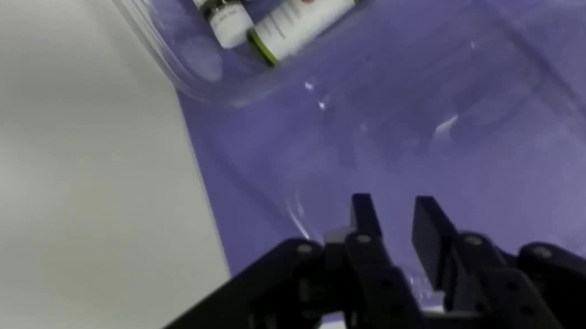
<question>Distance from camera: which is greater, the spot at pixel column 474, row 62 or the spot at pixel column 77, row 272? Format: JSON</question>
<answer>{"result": "spot at pixel column 77, row 272"}</answer>
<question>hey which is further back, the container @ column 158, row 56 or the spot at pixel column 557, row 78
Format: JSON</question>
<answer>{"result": "container @ column 158, row 56"}</answer>
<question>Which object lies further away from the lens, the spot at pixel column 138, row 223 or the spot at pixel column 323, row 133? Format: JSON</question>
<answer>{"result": "spot at pixel column 138, row 223"}</answer>
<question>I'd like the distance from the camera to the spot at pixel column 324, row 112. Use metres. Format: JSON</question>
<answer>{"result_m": 0.240}</answer>
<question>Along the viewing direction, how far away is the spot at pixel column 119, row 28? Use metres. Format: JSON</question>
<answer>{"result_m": 0.262}</answer>
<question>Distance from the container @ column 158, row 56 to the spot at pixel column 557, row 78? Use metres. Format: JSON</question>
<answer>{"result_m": 0.226}</answer>
